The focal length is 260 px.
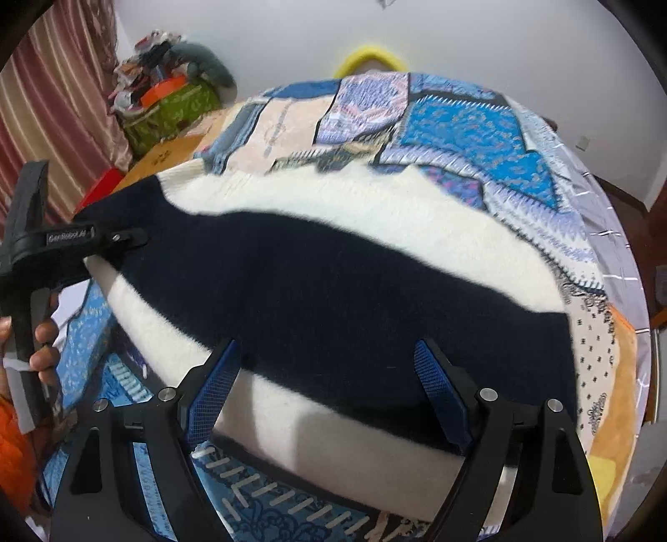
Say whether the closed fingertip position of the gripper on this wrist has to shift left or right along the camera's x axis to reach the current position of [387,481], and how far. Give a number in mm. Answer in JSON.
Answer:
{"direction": "right", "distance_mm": 27}

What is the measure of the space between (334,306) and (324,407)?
0.052 meters

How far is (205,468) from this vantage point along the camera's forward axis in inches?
3.92

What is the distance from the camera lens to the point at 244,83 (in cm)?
121.1

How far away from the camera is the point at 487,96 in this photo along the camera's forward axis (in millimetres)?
363

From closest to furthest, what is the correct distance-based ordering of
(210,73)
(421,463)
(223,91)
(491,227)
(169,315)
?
1. (421,463)
2. (169,315)
3. (491,227)
4. (210,73)
5. (223,91)

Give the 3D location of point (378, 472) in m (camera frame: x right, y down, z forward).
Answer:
(0.024, 0.087, 0.089)

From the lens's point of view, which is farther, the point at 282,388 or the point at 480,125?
the point at 480,125

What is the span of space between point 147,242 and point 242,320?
0.441ft

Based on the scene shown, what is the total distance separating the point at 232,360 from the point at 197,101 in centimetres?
168.9

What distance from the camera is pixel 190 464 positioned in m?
0.046

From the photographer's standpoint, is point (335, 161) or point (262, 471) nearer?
point (262, 471)

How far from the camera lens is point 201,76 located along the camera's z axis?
1066 millimetres

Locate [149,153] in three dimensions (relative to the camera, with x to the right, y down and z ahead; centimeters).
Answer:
(-64.5, -45.2, 70.5)

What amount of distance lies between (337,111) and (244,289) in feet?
1.520

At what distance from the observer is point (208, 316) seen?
0.141m

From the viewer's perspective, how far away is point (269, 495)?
3.64 inches

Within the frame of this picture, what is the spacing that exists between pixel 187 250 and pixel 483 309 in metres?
0.204

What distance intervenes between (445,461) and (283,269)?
0.134m

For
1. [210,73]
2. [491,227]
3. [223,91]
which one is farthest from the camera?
[223,91]

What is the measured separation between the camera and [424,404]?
9.7cm

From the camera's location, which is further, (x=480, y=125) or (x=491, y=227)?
(x=480, y=125)

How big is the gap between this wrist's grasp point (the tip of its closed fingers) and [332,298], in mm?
27

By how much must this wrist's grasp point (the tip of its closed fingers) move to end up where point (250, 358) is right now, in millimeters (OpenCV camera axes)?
(-39, 5, -6)

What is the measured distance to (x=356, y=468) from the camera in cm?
9.3

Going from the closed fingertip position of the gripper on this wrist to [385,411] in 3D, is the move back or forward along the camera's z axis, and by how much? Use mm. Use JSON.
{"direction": "back", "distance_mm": 28}

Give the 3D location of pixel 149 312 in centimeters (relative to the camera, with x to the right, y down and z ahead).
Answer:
(-12.3, 2.5, 14.9)
